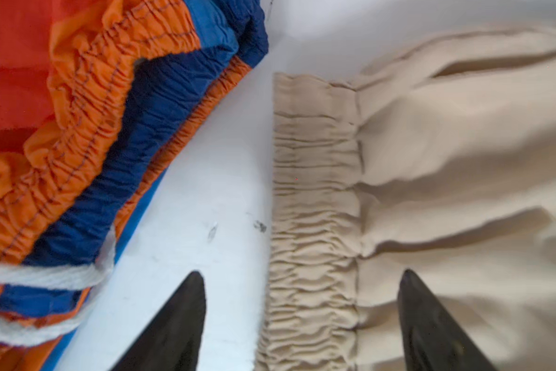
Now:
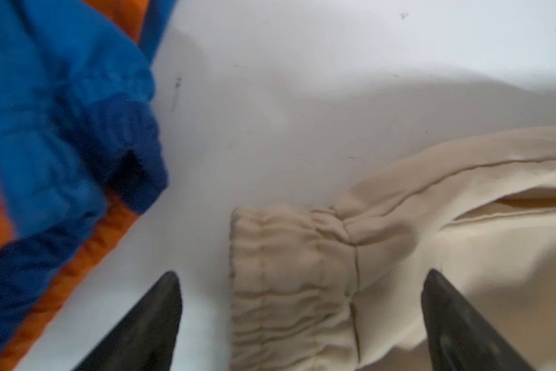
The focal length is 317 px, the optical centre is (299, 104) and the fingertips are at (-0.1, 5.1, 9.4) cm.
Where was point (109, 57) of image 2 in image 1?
out of view
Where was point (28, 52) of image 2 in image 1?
out of view
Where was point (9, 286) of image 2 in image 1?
[187, 87]
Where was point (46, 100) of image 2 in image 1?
out of view
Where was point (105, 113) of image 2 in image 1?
out of view
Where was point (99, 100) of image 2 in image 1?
out of view
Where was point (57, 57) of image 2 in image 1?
out of view
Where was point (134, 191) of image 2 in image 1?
[248, 53]
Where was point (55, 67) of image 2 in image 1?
out of view
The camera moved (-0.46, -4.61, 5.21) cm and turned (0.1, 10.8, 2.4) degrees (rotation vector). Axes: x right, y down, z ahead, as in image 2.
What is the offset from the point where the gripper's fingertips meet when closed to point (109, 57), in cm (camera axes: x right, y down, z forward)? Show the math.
Match in image 1: out of view, so can't triangulate
Estimated depth: about 9.4 cm
Right of the camera = (x - centre x) * depth / focal length = (109 - 299) * 9.4 / 317 = -5.6 cm
Down from the camera = (y - centre y) * depth / focal length = (57 - 104) * 9.4 / 317 = -1.4 cm
From the fingertips = (right, down, depth) - fingertips = (-5.6, -1.4, 9.4) - (-0.1, 5.1, 9.4) = (-5.5, -6.5, 0.0) cm
Between the fingers? no
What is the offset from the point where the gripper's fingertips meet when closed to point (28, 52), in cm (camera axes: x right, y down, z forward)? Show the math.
Match in image 1: out of view, so can't triangulate
Estimated depth: about 8.1 cm
Right of the camera = (x - centre x) * depth / focal length = (28 - 299) * 8.1 / 317 = -6.9 cm
Down from the camera = (y - centre y) * depth / focal length = (52 - 104) * 8.1 / 317 = -1.3 cm
From the fingertips = (right, down, depth) - fingertips = (-6.9, -1.3, 8.1) - (-0.1, 5.1, 9.4) = (-6.8, -6.4, -1.3) cm
Between the fingers? no
